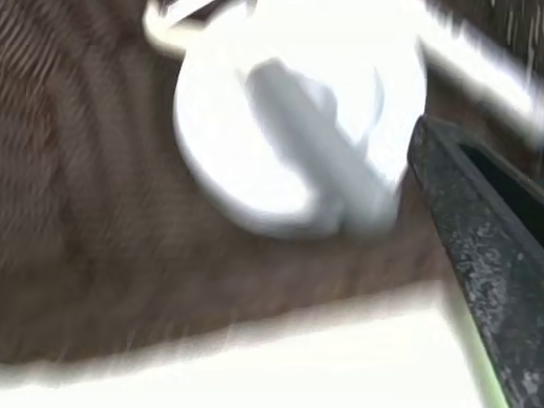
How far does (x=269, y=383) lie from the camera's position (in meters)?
0.324

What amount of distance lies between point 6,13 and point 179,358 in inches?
7.49

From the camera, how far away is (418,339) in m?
0.325

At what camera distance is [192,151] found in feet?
0.983

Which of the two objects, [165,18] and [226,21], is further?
[165,18]

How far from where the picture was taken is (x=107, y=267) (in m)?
0.330

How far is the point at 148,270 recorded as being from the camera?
329mm

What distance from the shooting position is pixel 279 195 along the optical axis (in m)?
0.295

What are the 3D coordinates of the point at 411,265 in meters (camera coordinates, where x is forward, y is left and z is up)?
(0.236, -0.044, -0.020)

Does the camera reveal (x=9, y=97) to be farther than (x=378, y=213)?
Yes

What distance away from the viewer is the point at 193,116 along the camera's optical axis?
0.303m

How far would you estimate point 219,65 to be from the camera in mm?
310

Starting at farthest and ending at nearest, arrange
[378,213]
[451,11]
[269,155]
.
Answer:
1. [451,11]
2. [269,155]
3. [378,213]

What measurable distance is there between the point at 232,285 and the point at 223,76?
111 mm

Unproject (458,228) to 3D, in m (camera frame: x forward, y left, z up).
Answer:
(0.118, -0.029, -0.004)

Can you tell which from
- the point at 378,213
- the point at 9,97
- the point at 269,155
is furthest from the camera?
the point at 9,97

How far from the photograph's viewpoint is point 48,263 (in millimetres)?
305

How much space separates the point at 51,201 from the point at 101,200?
0.025 m

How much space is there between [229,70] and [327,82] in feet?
0.145

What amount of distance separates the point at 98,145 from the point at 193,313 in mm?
146

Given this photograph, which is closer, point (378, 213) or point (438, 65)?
point (378, 213)

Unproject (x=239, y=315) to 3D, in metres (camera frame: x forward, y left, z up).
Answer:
(0.234, 0.012, -0.037)

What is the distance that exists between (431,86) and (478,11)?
4.6 cm
